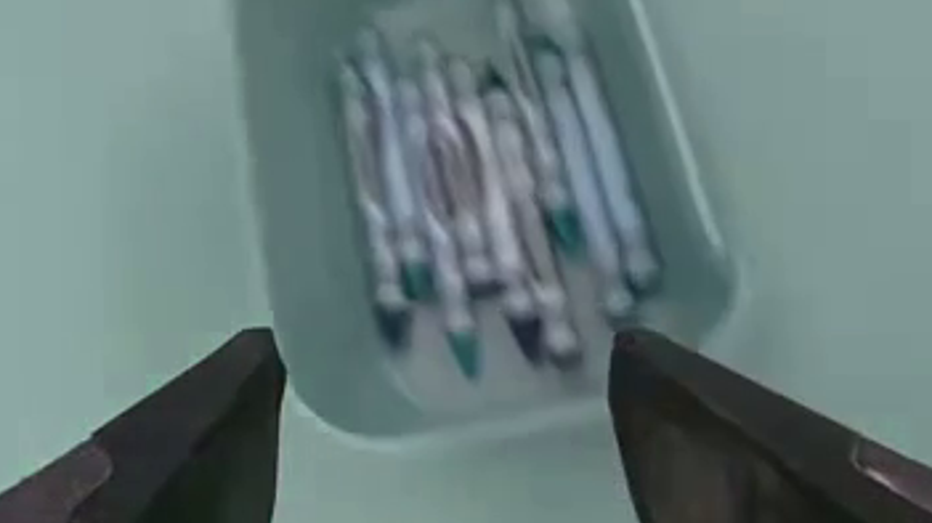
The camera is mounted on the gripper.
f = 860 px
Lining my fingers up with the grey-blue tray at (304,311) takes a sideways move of 2.5 cm to the left.
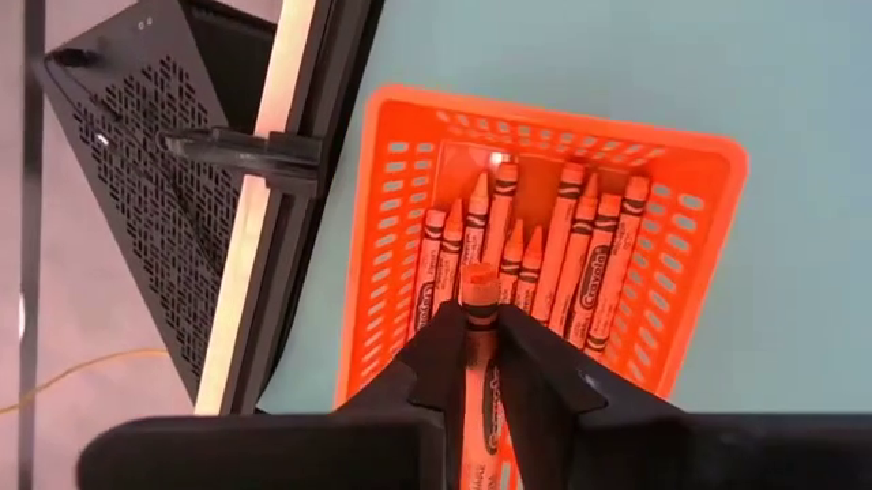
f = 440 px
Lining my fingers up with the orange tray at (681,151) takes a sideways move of 6.0 cm to the right.
